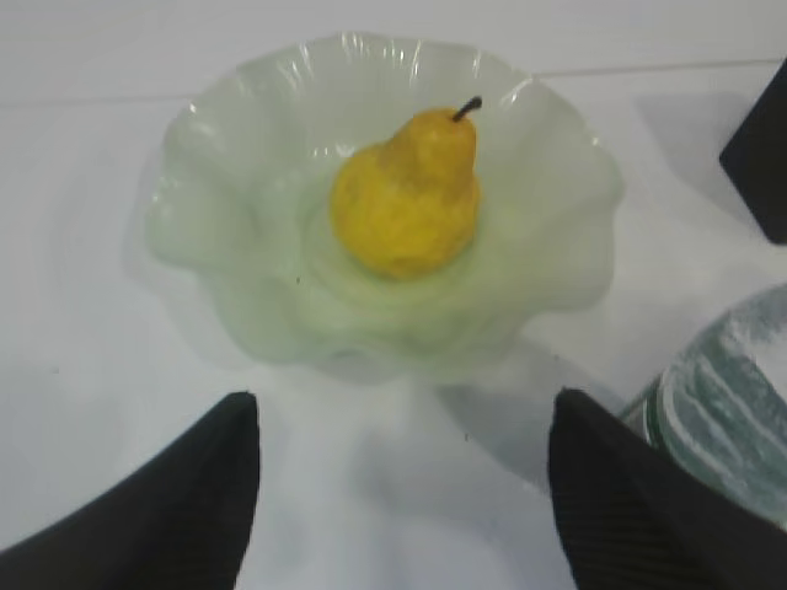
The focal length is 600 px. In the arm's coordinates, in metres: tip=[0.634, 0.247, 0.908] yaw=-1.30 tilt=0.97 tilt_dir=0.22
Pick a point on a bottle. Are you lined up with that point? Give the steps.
Bottle: pixel (715, 411)
Where the gripper would land, going straight down: (372, 561)
Offset right in the picture ≈ 0.090 m
Offset up in the picture ≈ 0.024 m
Picture right, in the arm's axes = (cos(yaw), sin(yaw)) = (cos(-1.30), sin(-1.30)) = (0.267, -0.964)
Picture up, in the arm's axes = (-sin(yaw), cos(yaw)) = (0.964, 0.267)
Move = offset right · picture right + offset up · picture up = 0.090 · (0.267, -0.964) + 0.024 · (0.964, 0.267) = (0.047, -0.080) m
Goal = tip + move = (0.634, 0.247) + (0.047, -0.080) = (0.681, 0.167) m
Length of the move = √(0.047² + (-0.080)²) = 0.093 m
Lined up (within 0.02 m)? 0.093 ≥ 0.02, so no
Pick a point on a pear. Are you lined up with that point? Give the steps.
Pear: pixel (406, 196)
Where the gripper would land, going straight down: (372, 561)
Offset right in the picture ≈ 0.008 m
Offset up in the picture ≈ 0.135 m
Picture right, in the arm's axes = (cos(yaw), sin(yaw)) = (cos(-1.30), sin(-1.30)) = (0.267, -0.964)
Picture up, in the arm's axes = (-sin(yaw), cos(yaw)) = (0.964, 0.267)
Move = offset right · picture right + offset up · picture up = 0.008 · (0.267, -0.964) + 0.135 · (0.964, 0.267) = (0.132, 0.028) m
Goal = tip + move = (0.634, 0.247) + (0.132, 0.028) = (0.766, 0.275) m
Length of the move = √(0.132² + 0.028²) = 0.135 m
Lined up (within 0.02 m)? 0.135 ≥ 0.02, so no
